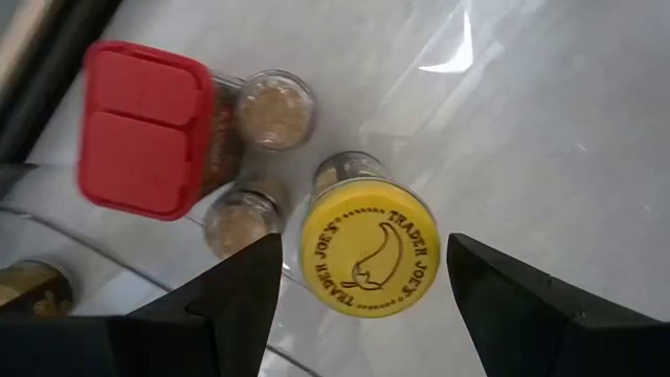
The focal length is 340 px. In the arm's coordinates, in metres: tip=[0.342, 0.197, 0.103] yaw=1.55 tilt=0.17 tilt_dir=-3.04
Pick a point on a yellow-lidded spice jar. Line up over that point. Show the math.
Yellow-lidded spice jar: pixel (365, 251)
Where the gripper would land: (368, 247)
Offset right in the image: about -0.001 m
Offset up in the image: about -0.001 m
Image right, in the arm's axes = (cos(yaw), sin(yaw)) = (cos(1.55), sin(1.55)) = (0.021, 1.000)
Image up, in the arm's axes = (-sin(yaw), cos(yaw)) = (-1.000, 0.021)
Move = offset right * image right + offset up * image up = -0.001 * (0.021, 1.000) + (-0.001) * (-1.000, 0.021) = (0.001, -0.001) m
New position = tip + move = (0.342, 0.197) + (0.001, -0.001) = (0.343, 0.196) m
Length of the move = sqrt(0.001^2 + (-0.001)^2) = 0.001 m
Lined up before the move (within 0.02 m)? 0.001 < 0.02, so yes
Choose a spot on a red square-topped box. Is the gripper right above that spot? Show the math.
Red square-topped box: pixel (141, 125)
Where the gripper would land: (368, 247)
Offset right in the image: about -0.085 m
Offset up in the image: about 0.040 m
Image right, in the arm's axes = (cos(yaw), sin(yaw)) = (cos(1.55), sin(1.55)) = (0.021, 1.000)
Image up, in the arm's axes = (-sin(yaw), cos(yaw)) = (-1.000, 0.021)
Move = offset right * image right + offset up * image up = -0.085 * (0.021, 1.000) + 0.040 * (-1.000, 0.021) = (-0.042, -0.084) m
New position = tip + move = (0.342, 0.197) + (-0.042, -0.084) = (0.300, 0.113) m
Length of the move = sqrt((-0.042)^2 + (-0.084)^2) = 0.094 m
Lined up (within 0.02 m)? 0.094 >= 0.02, so no
